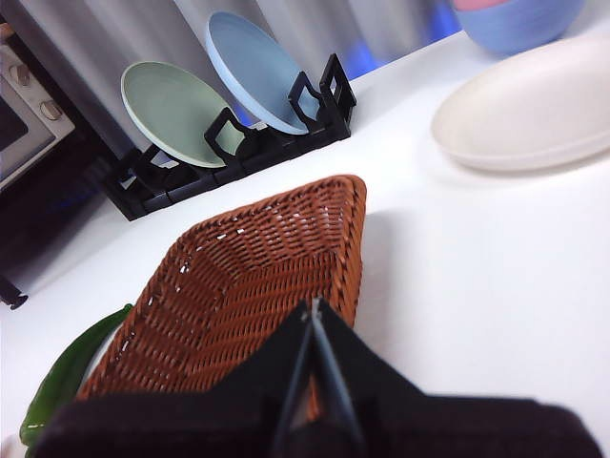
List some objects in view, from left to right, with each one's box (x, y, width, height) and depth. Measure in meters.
- green cucumber: [19, 303, 113, 145], 0.391 m
- brown wicker basket: [78, 176, 288, 224], 0.414 m
- black dish rack: [103, 54, 253, 166], 0.725 m
- green plate: [121, 61, 122, 107], 0.650 m
- blue plate: [206, 11, 113, 124], 0.609 m
- white oval plate: [432, 35, 178, 136], 0.409 m
- blue bowl: [455, 0, 129, 54], 0.480 m

